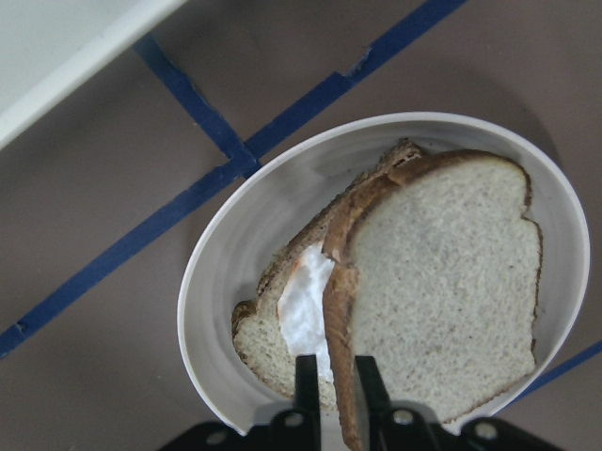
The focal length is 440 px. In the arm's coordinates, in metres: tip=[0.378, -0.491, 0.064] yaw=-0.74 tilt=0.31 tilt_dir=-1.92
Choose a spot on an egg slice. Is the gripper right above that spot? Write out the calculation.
Egg slice: at (292, 315)
Where the gripper would land: (323, 341)
Error right in the picture ≈ -0.011 m
Error up in the picture ≈ -0.002 m
Picture right, in the arm's axes = (cos(yaw), sin(yaw)) = (cos(-0.74), sin(-0.74)) = (0.738, -0.674)
Picture up, in the arm's axes = (-sin(yaw), cos(yaw)) = (0.674, 0.738)
Move = error right × picture right + error up × picture up = -0.011 × (0.738, -0.674) + (-0.002) × (0.674, 0.738) = (-0.009, 0.006) m
Goal = tip + move = (0.378, -0.491) + (-0.009, 0.006) = (0.369, -0.485) m
Distance to move = √((-0.009)² + 0.006²) = 0.011 m
Lined up (within 0.02 m)? 0.011 < 0.02, so yes
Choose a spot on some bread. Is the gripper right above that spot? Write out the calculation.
Bread: at (442, 282)
Where the gripper would land: (323, 341)
Error right in the picture ≈ 0.052 m
Error up in the picture ≈ 0.020 m
Picture right, in the arm's axes = (cos(yaw), sin(yaw)) = (cos(-0.74), sin(-0.74)) = (0.738, -0.674)
Picture up, in the arm's axes = (-sin(yaw), cos(yaw)) = (0.674, 0.738)
Move = error right × picture right + error up × picture up = 0.052 × (0.738, -0.674) + 0.020 × (0.674, 0.738) = (0.052, -0.020) m
Goal = tip + move = (0.378, -0.491) + (0.052, -0.020) = (0.430, -0.511) m
Distance to move = √(0.052² + (-0.020)²) = 0.056 m
Lined up (within 0.02 m)? 0.056 ≥ 0.02, so no
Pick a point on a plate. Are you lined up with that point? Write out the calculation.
Plate: at (221, 246)
Where the gripper would land: (323, 341)
Error right in the picture ≈ -0.040 m
Error up in the picture ≈ 0.035 m
Picture right, in the arm's axes = (cos(yaw), sin(yaw)) = (cos(-0.74), sin(-0.74)) = (0.738, -0.674)
Picture up, in the arm's axes = (-sin(yaw), cos(yaw)) = (0.674, 0.738)
Move = error right × picture right + error up × picture up = -0.040 × (0.738, -0.674) + 0.035 × (0.674, 0.738) = (-0.006, 0.053) m
Goal = tip + move = (0.378, -0.491) + (-0.006, 0.053) = (0.372, -0.438) m
Distance to move = √((-0.006)² + 0.053²) = 0.053 m
Lined up (within 0.02 m)? 0.053 ≥ 0.02, so no
